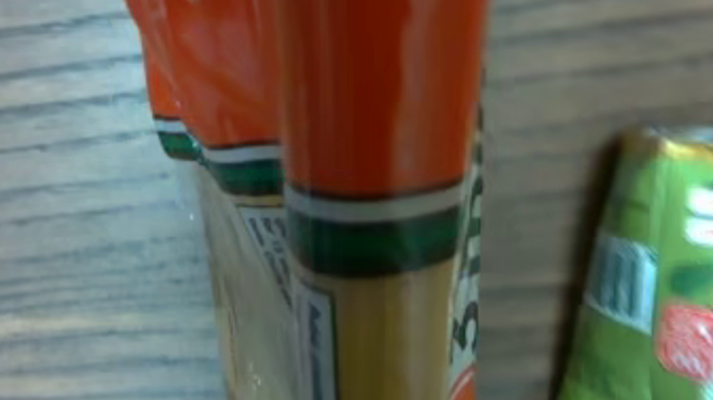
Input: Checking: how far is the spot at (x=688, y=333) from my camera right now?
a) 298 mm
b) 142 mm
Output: b) 142 mm
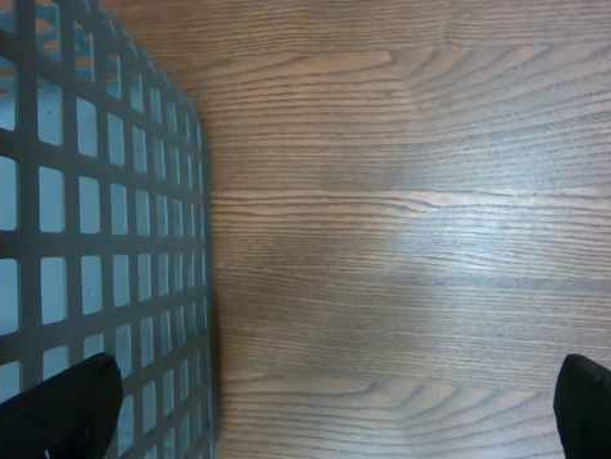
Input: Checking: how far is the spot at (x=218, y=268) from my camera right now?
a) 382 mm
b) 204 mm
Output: a) 382 mm
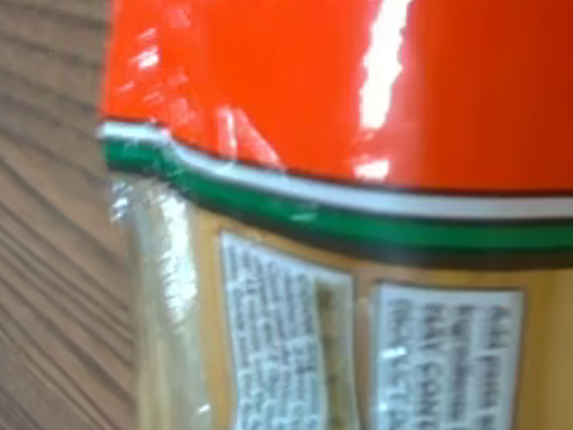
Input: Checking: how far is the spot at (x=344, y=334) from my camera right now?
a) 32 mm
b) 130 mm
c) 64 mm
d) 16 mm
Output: c) 64 mm
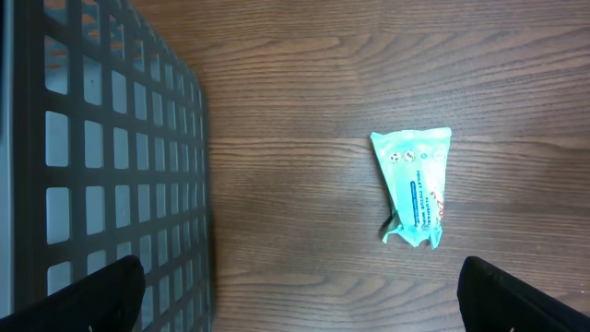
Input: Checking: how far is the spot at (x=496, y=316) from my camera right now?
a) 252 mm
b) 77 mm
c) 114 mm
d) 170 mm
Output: b) 77 mm
